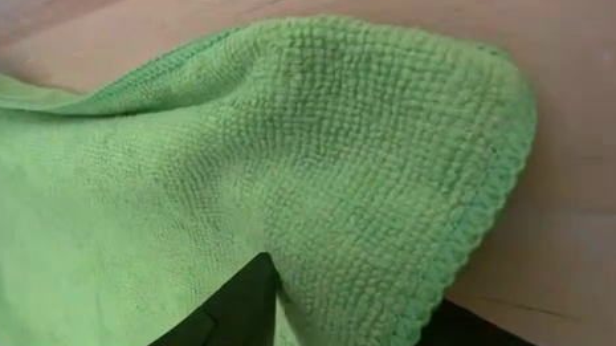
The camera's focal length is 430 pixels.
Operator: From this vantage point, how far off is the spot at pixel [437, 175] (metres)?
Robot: 0.084 metres
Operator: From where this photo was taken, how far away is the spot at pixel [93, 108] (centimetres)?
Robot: 15.0 centimetres
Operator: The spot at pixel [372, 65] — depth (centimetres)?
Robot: 8.9 centimetres
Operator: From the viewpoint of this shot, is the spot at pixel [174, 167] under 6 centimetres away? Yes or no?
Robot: no
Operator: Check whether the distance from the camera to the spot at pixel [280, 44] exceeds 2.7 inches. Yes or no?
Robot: yes
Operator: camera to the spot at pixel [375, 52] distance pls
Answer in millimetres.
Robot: 88 millimetres
